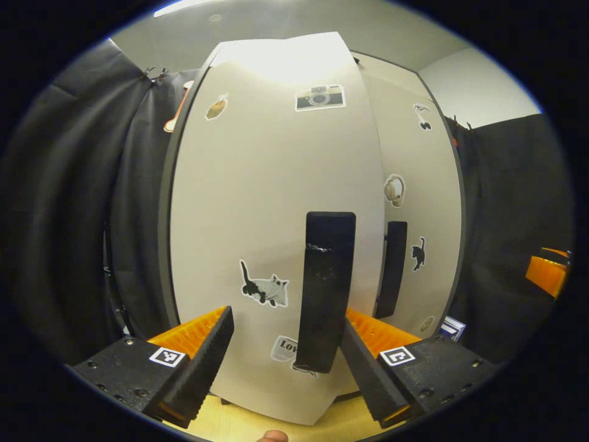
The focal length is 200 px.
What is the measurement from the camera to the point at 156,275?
537 millimetres

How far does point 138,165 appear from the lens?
50.3 centimetres

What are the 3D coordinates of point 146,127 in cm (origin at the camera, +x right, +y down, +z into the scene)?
(-55.0, -40.8, 50.6)

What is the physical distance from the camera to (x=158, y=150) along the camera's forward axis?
20.47 inches

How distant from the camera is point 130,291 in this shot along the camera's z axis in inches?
18.45

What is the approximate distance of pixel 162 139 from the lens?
51.8 cm

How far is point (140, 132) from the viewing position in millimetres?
497

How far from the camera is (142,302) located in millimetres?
495

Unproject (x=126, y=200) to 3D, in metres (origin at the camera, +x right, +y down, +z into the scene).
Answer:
(-0.564, -0.083, 0.478)

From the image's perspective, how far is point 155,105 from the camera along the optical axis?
514 mm

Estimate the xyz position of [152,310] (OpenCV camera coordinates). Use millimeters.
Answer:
(-527, 385, 519)

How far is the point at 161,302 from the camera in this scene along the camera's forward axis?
0.545 metres
